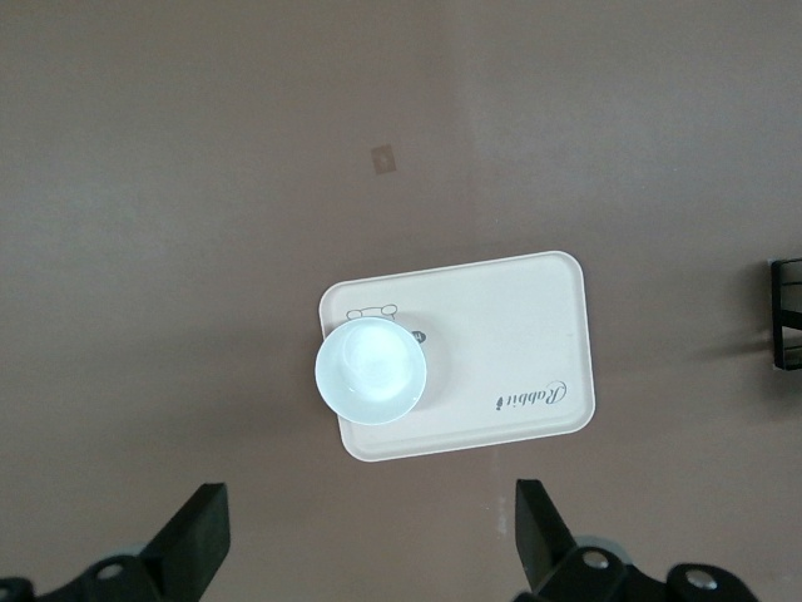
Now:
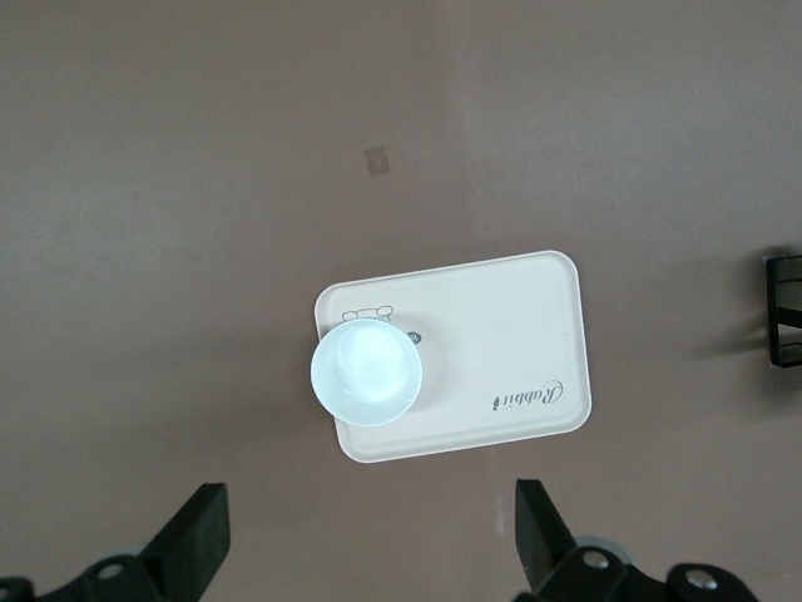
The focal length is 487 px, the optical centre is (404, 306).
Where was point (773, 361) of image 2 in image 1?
[777, 364]
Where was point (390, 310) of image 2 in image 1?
[394, 309]
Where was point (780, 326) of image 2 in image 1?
[784, 329]
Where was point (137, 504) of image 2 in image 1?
[139, 501]
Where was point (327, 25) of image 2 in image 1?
[335, 23]
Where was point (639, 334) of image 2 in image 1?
[643, 335]
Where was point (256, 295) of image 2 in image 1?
[260, 293]
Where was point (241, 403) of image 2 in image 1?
[244, 400]
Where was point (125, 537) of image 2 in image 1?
[126, 537]
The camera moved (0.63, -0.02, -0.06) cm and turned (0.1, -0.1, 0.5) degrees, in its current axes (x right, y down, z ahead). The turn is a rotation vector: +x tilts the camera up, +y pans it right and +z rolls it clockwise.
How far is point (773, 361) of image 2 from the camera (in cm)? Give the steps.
Same point in image 1: (777, 364)
Lens distortion: small
Corrected for the turn = (777, 364) rotated by (-0.1, 0.1, -0.5) degrees = (779, 362)
Disparity in x = 779 - 773 = 6 px, too small to triangulate
Estimated depth ≈ 57.6 cm
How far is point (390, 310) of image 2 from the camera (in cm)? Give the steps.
Same point in image 1: (394, 309)
Lens distortion: small
Corrected for the turn = (394, 309) rotated by (-0.1, 0.1, -0.5) degrees = (395, 310)
Disparity in x = 395 - 390 = 5 px, too small to triangulate
Estimated depth ≈ 56.6 cm
